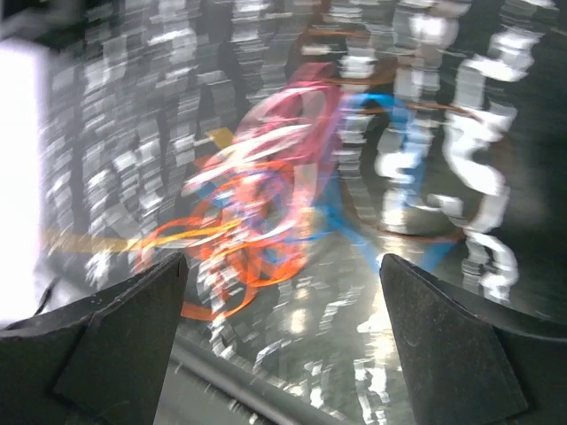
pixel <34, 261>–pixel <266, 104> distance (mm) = 673
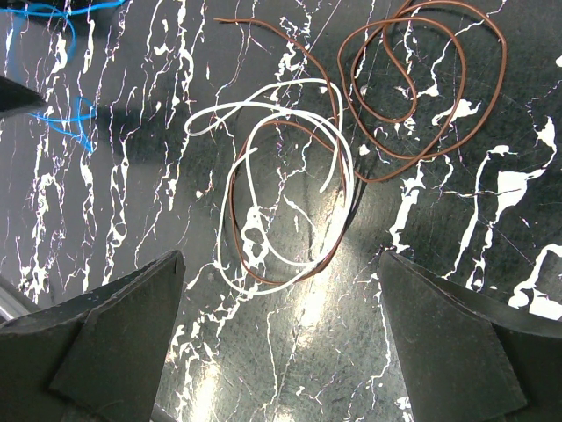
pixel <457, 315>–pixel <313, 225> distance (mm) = 148
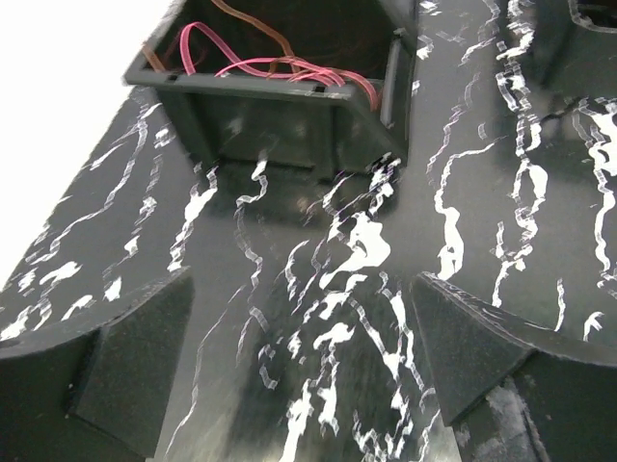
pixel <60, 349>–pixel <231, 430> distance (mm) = 154
